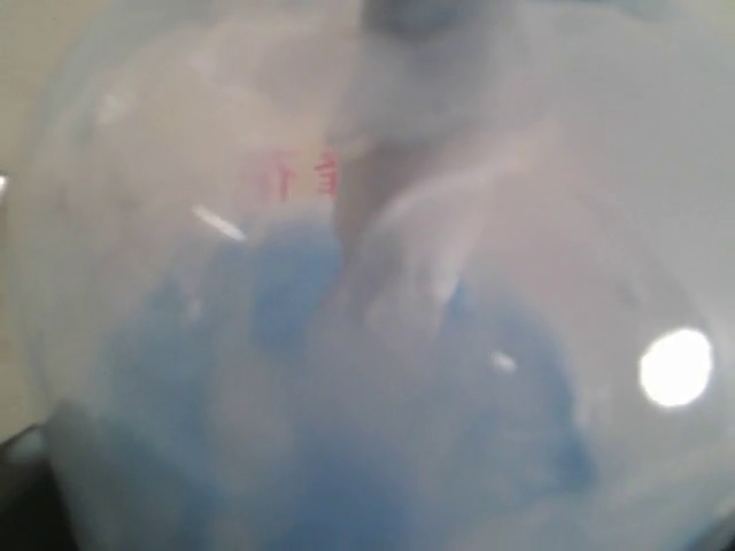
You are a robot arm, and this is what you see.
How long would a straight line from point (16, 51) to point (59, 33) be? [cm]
3.8
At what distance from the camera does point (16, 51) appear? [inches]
13.4
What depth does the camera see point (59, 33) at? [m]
0.369
